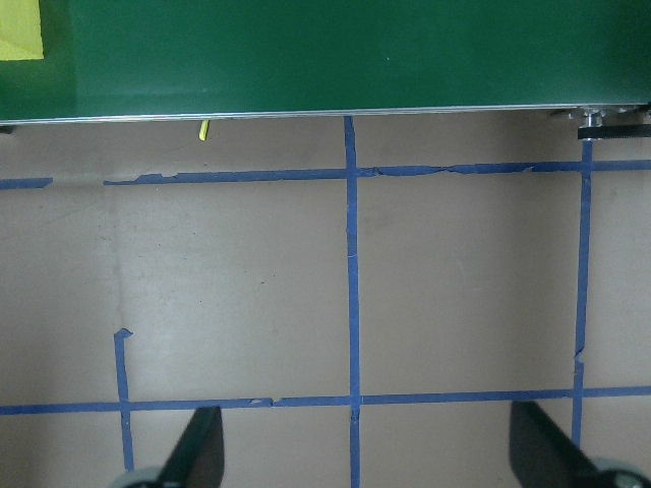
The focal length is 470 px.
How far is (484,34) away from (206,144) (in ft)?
0.908

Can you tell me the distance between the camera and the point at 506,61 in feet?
1.306

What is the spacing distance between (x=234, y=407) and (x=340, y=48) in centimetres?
37.5

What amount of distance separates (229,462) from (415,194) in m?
0.351

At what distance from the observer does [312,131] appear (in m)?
0.473

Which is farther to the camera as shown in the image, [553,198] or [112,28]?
[553,198]

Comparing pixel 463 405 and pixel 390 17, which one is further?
pixel 463 405

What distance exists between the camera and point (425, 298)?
1.619 feet

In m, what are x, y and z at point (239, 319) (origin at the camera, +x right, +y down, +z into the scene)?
(-0.095, 0.081, 0.495)

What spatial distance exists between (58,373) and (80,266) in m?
0.120

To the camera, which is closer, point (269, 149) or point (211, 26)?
point (211, 26)

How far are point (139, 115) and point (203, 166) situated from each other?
0.297 feet

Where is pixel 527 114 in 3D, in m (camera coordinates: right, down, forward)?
(0.198, -0.130, 0.472)

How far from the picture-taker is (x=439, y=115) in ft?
1.548

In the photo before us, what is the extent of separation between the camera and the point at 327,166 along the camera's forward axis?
47.7 cm

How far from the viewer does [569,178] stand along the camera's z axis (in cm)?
48.0

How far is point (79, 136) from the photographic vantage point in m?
0.472

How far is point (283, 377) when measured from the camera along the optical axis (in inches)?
19.79

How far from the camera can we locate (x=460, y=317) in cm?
49.6

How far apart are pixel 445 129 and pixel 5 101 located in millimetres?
398

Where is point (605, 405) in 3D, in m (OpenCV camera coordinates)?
(0.299, 0.176, 0.509)
